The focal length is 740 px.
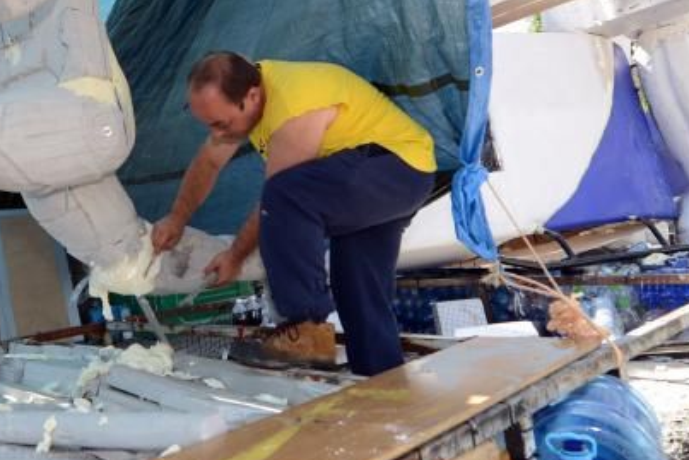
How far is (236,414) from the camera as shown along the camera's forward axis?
75.1 inches

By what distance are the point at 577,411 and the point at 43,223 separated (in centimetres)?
191

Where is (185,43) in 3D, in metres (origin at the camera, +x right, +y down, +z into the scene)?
(-0.81, -0.94, 3.57)

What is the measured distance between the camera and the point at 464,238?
2.42 m

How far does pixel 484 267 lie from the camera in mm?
4148

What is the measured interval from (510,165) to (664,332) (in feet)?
7.40

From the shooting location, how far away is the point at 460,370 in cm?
193

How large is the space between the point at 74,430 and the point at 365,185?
3.72 feet

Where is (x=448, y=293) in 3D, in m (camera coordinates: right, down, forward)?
(0.55, 0.34, 4.28)

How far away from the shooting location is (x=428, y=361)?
2098mm

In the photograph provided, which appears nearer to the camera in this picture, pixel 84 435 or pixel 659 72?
pixel 84 435

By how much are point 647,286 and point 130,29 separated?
9.35ft

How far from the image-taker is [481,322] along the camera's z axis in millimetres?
4035

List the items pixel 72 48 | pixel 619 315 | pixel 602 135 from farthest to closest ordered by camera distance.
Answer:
1. pixel 602 135
2. pixel 619 315
3. pixel 72 48

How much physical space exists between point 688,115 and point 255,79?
3.71 m

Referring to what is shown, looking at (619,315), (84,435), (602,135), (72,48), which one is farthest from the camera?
(602,135)

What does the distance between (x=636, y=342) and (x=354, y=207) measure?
2.81 feet

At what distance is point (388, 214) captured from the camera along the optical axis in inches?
98.6

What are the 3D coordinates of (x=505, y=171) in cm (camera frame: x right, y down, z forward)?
(85, -33, 423)

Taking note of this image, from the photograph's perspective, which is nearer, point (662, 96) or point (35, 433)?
point (35, 433)

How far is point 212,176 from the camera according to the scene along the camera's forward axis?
2.79 metres

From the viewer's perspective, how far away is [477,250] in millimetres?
2404

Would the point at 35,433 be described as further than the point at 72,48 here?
No
